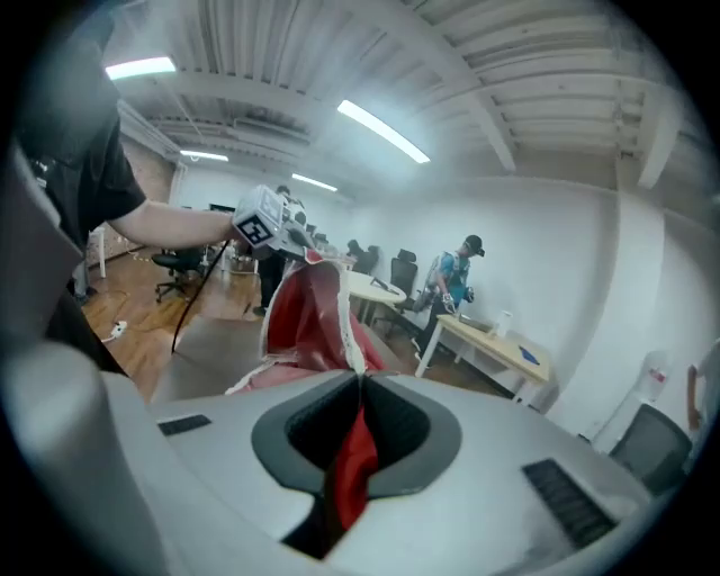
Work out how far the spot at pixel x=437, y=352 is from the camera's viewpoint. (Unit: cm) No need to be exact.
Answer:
223cm
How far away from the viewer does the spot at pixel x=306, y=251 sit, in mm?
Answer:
365mm
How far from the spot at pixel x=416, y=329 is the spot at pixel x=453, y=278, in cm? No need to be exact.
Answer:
132cm
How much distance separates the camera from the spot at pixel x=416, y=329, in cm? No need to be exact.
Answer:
273cm
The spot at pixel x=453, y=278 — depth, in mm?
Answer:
1704mm
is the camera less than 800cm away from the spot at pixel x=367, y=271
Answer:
yep
